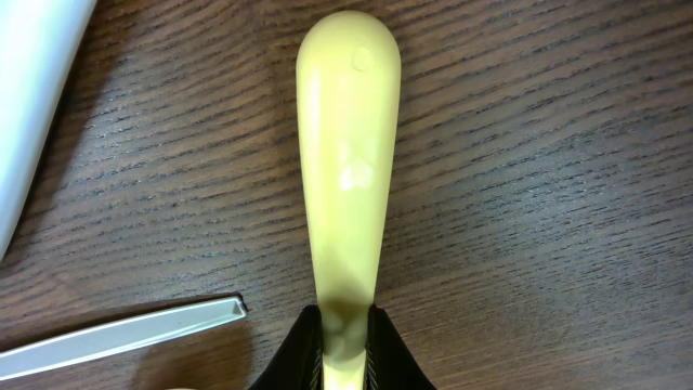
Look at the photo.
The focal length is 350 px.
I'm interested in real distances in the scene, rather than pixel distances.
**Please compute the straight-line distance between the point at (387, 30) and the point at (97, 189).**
78 mm

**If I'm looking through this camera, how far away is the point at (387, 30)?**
72 mm

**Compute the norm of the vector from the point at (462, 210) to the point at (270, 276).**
56 mm

